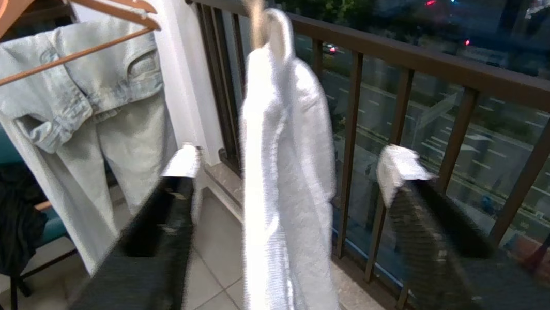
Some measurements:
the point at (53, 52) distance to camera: 74.2 centimeters
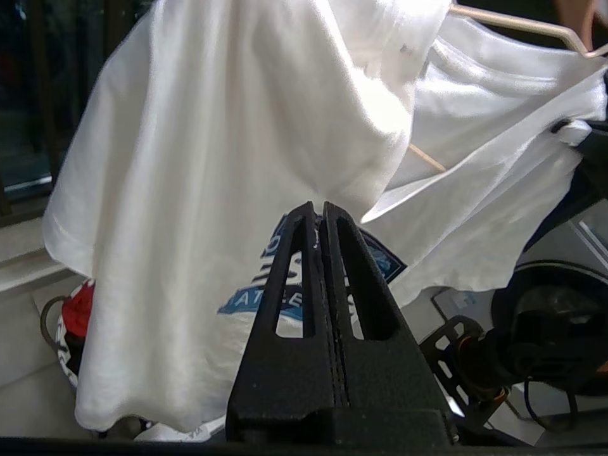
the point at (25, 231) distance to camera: 112.7 centimeters
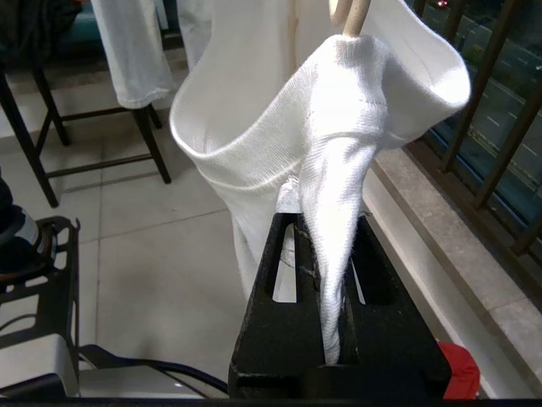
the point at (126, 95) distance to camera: 95.7 centimeters
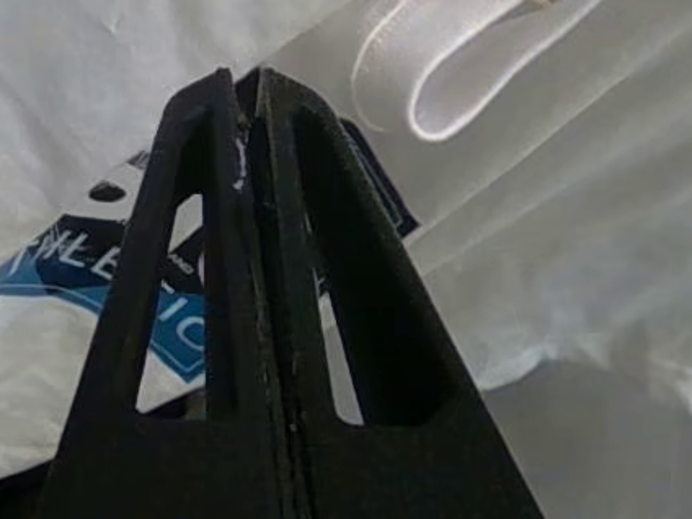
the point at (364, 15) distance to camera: 26.0 centimeters
